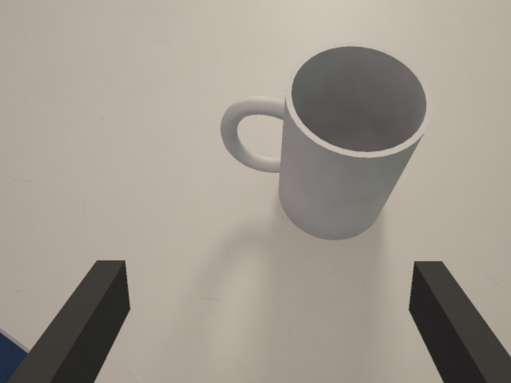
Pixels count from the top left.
**What's the hand-relative offset to the mug?**
49 millimetres right, 3 millimetres up, 191 millimetres forward

**What's the hand-relative offset to pixel 508,28?**
211 millimetres right, 55 millimetres up, 319 millimetres forward

